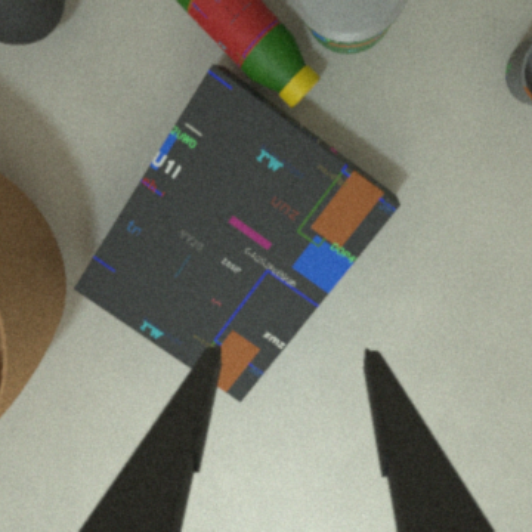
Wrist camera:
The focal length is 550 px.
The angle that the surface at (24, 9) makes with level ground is 51°.
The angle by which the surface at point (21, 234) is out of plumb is 10°.
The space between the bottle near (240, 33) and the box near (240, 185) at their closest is 0.6 centimeters.
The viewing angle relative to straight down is 20°.
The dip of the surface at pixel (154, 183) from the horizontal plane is 0°.
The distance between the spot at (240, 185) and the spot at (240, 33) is 10.4 centimeters.
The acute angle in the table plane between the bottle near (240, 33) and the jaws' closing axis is 44°.
